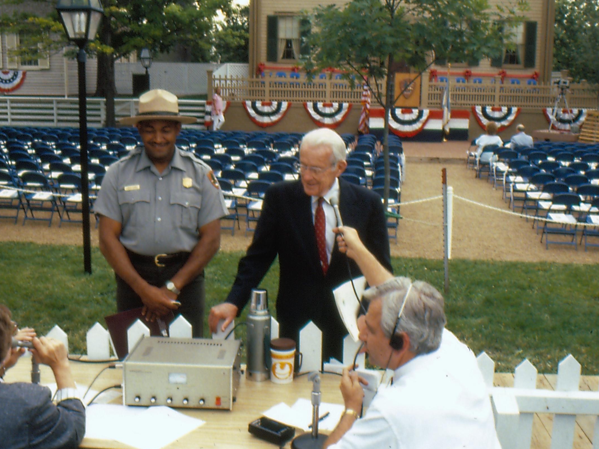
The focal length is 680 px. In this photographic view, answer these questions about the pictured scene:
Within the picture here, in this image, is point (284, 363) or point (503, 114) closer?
point (284, 363)

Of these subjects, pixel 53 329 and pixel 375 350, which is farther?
pixel 53 329

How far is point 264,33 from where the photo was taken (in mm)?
29678

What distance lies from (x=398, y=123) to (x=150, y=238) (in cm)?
2361

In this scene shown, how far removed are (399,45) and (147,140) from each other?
297 inches

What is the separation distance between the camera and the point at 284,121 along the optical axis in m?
27.7

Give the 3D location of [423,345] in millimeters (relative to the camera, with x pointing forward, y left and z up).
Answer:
(2198, -401, -393)

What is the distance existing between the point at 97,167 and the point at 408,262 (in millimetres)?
6564

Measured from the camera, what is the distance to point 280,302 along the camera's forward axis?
379cm

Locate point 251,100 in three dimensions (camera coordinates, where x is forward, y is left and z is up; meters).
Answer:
(27.77, 1.96, 5.10)

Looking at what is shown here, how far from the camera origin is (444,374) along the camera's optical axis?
83.8 inches

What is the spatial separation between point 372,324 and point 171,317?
2.05 m

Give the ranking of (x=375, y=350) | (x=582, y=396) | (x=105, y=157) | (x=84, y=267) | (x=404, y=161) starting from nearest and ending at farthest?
(x=375, y=350)
(x=582, y=396)
(x=84, y=267)
(x=105, y=157)
(x=404, y=161)

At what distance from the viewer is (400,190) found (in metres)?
14.4

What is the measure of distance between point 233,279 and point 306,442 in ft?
17.5

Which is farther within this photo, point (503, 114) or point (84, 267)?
point (503, 114)

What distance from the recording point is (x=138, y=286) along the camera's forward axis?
155 inches

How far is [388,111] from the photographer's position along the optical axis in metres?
11.8

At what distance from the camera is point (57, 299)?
6.87 meters

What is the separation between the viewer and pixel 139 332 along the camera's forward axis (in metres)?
3.54

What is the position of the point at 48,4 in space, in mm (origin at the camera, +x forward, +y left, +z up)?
(29541, 10891, 9589)

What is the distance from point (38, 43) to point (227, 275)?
25.2m

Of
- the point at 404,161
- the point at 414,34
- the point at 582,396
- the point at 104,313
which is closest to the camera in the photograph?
the point at 582,396
